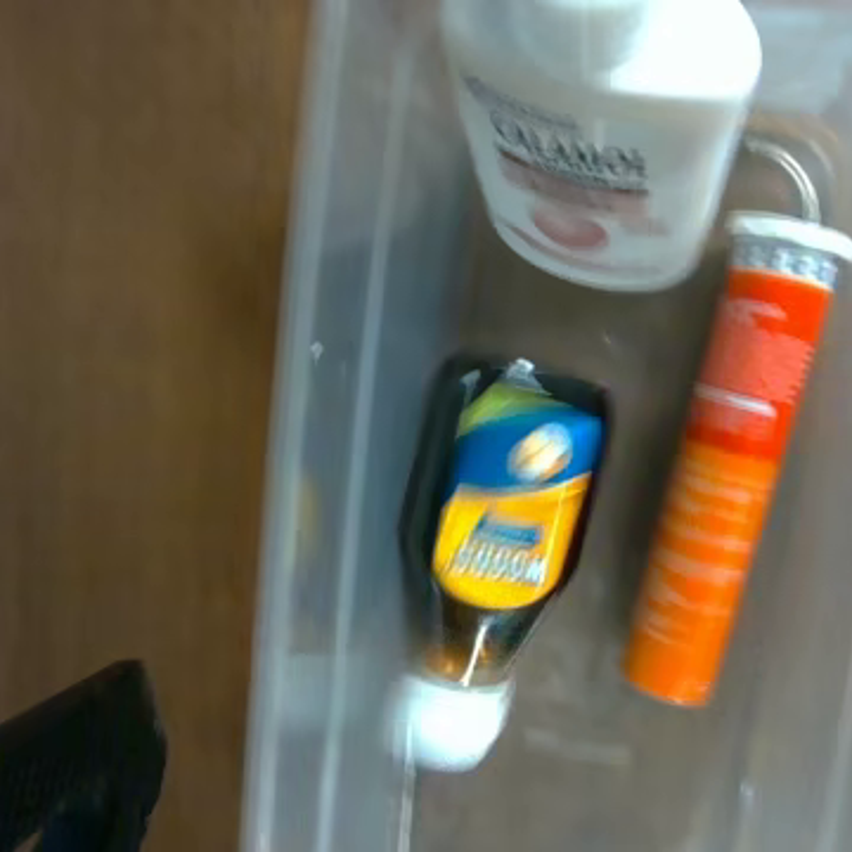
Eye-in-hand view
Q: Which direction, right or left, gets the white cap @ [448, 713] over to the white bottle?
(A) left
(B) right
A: (B) right
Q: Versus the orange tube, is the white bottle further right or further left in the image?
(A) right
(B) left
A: (B) left
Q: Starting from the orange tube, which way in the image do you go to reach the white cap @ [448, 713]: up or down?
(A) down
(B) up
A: (A) down
